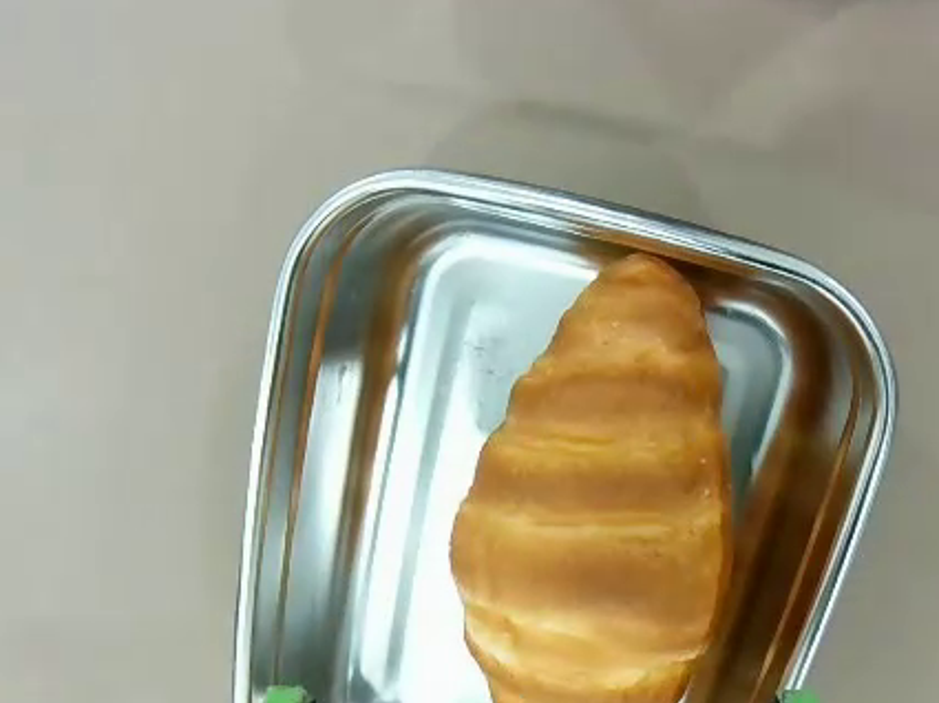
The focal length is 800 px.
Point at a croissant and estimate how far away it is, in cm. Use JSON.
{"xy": [593, 520], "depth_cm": 17.5}
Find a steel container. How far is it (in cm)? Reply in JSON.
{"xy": [290, 567], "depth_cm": 19.2}
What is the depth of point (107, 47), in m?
0.204
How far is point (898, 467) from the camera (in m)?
0.202
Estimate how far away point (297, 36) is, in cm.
19.6
